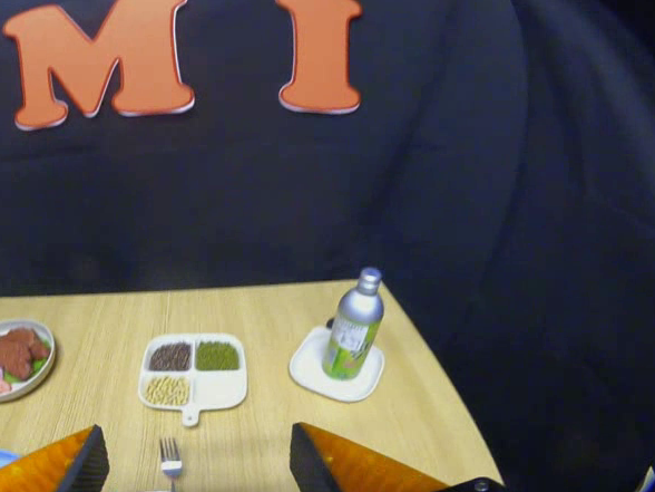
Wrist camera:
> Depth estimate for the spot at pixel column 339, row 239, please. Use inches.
Roughly 30 inches.
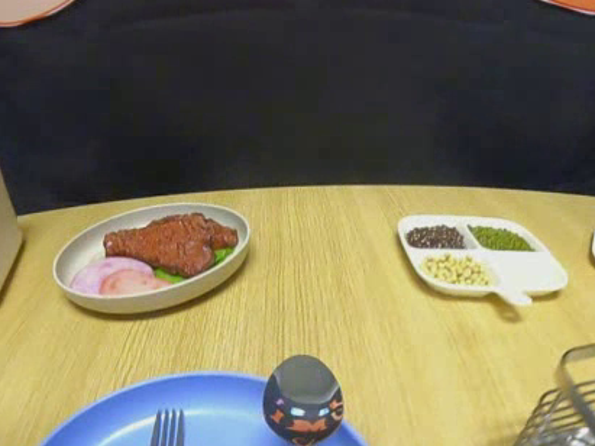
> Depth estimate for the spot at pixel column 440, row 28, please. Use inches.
Roughly 24 inches.
